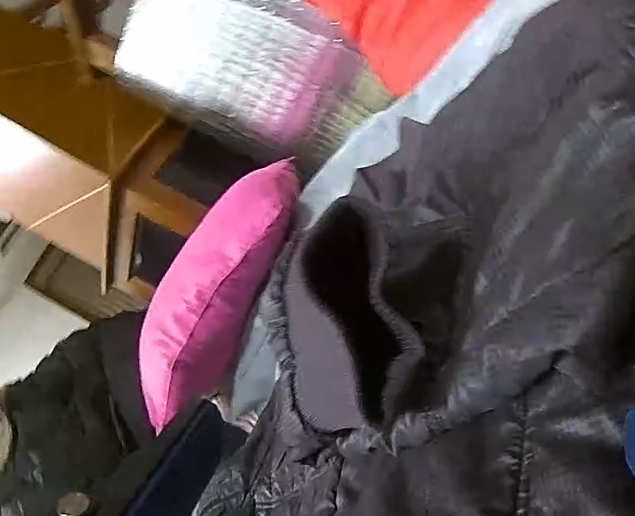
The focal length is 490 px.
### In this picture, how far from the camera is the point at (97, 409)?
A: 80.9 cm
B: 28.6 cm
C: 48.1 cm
A

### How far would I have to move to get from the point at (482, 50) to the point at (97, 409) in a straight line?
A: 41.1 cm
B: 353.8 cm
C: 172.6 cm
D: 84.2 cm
D

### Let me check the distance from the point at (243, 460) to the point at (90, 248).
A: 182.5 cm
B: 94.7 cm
B

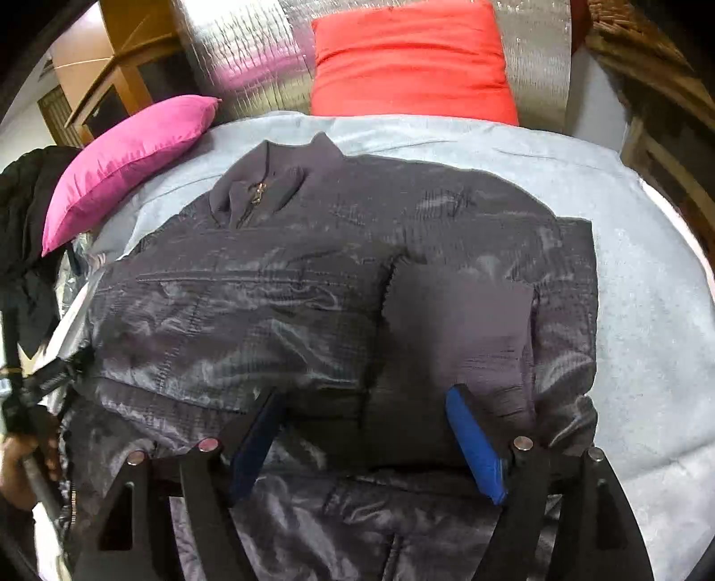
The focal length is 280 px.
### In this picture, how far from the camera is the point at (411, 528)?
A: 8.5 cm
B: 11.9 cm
A

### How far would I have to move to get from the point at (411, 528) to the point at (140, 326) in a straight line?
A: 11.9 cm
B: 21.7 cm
B

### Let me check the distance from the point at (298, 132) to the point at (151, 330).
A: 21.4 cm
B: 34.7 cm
B

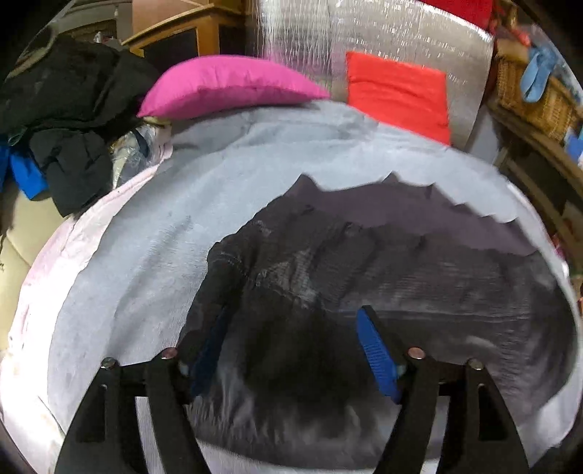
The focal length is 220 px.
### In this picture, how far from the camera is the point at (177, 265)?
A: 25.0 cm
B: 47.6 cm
A

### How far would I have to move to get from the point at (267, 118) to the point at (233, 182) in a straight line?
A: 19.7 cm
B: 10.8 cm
A

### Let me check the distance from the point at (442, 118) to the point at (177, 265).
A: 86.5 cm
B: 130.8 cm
A

